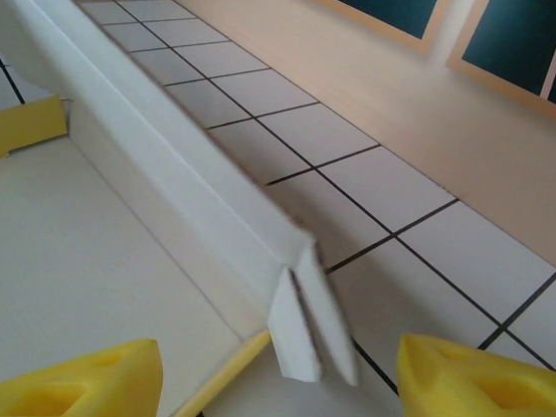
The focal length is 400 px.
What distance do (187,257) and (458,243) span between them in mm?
221

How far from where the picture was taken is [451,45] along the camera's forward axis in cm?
34.2

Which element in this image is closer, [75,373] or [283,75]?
[75,373]

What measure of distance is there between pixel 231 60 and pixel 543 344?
46.1cm

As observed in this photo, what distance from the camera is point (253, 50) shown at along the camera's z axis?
1.827ft

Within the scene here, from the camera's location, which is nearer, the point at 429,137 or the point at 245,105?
the point at 429,137

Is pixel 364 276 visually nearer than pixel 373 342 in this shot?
No

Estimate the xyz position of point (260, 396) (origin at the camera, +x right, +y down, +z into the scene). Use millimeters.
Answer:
(-9, 101, 212)

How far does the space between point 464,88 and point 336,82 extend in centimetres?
15.1

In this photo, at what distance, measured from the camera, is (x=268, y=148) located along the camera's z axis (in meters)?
0.392

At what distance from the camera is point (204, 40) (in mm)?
573

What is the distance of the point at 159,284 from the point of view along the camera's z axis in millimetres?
253

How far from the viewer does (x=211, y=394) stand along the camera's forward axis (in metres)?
0.204

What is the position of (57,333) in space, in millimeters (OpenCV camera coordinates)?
(-124, 70, 218)

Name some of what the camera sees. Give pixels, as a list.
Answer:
- folded white side wall (149, 137)

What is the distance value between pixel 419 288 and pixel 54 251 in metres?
0.254

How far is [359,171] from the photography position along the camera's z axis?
15.27 inches

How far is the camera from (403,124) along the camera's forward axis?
402mm
